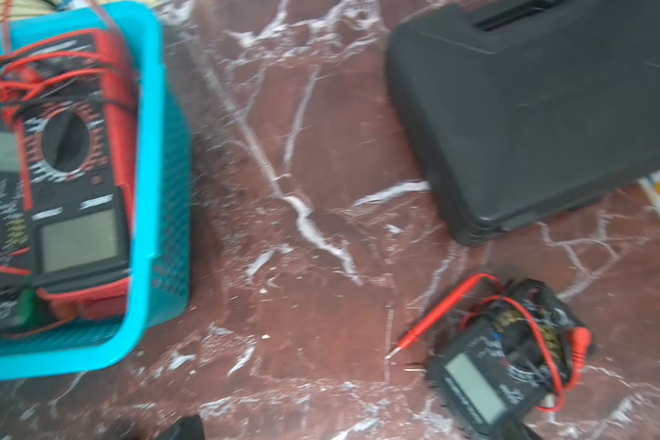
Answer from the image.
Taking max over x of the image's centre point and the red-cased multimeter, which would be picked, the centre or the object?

the centre

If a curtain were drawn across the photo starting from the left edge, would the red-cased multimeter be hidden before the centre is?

yes

